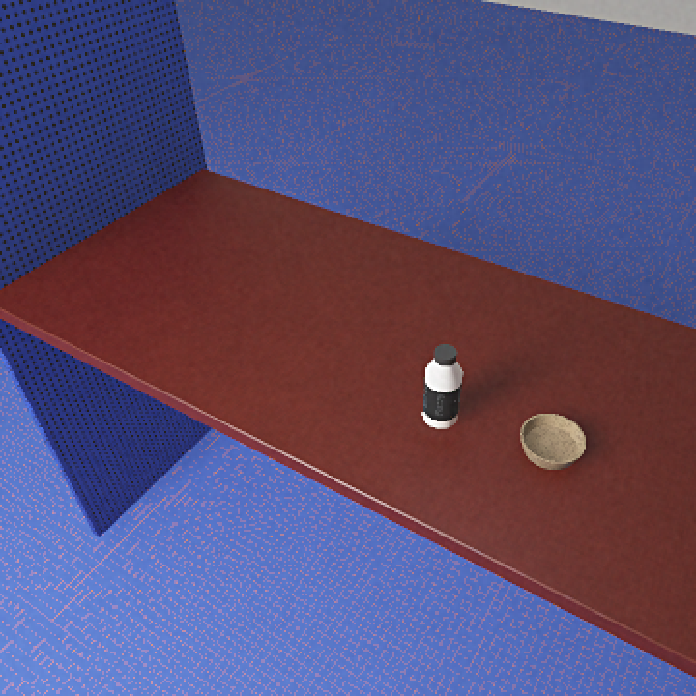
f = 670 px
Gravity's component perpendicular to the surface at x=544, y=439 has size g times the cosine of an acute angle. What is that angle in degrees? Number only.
0

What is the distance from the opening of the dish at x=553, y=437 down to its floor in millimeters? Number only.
18

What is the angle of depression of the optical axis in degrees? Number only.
42

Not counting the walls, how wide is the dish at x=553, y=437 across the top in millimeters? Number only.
82

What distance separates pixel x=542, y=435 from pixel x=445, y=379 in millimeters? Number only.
166

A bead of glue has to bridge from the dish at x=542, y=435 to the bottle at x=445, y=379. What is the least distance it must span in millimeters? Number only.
91

